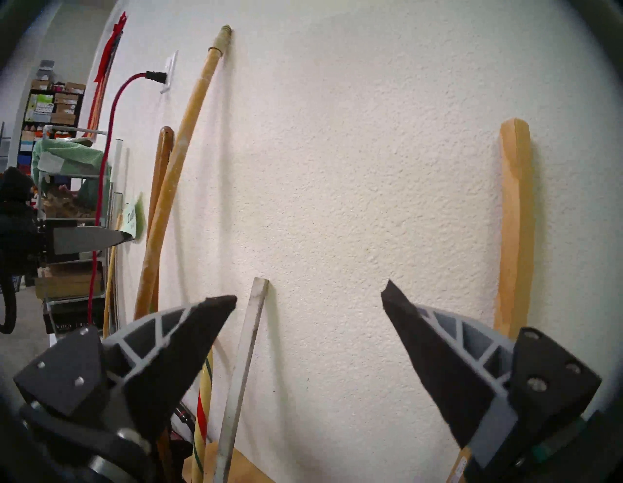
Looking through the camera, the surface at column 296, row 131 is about 32.8 centimetres away.
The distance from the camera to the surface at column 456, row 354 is 6.2 centimetres.
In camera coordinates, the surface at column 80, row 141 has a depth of 79.9 centimetres.
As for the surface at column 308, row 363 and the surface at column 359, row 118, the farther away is the surface at column 308, row 363.
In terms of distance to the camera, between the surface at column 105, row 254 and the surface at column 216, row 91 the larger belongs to the surface at column 105, row 254.
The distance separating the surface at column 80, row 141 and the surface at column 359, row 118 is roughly 116.7 centimetres.
